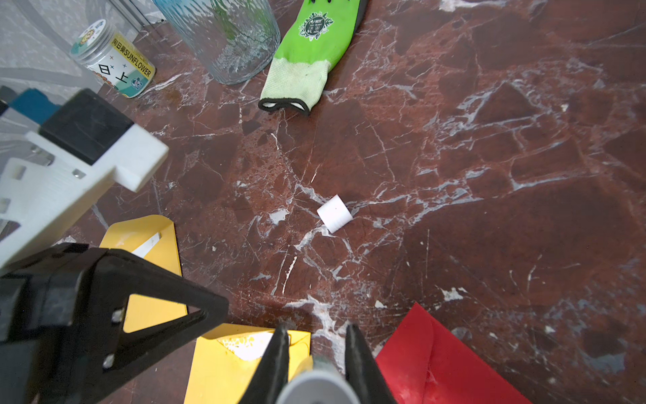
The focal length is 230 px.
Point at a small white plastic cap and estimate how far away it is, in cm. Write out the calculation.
Pixel: (334, 213)
Opposite edges: (323, 222), (345, 206)
Size in pixels = sqrt((345 - 323)^2 + (222 - 206)^2) = 27 px
Physical size ≈ 2.2 cm
Distance from the camera = focal length * physical size / size in pixels = 230 * 2.2 / 27 = 18.7 cm
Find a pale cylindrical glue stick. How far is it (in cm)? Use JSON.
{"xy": [316, 386], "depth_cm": 6.6}
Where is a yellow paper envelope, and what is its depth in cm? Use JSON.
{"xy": [226, 367], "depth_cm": 18.9}
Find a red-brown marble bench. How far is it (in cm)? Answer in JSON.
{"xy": [489, 174], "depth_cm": 18.0}
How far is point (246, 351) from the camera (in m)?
0.187
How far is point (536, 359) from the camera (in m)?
0.135
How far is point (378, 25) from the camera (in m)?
0.284
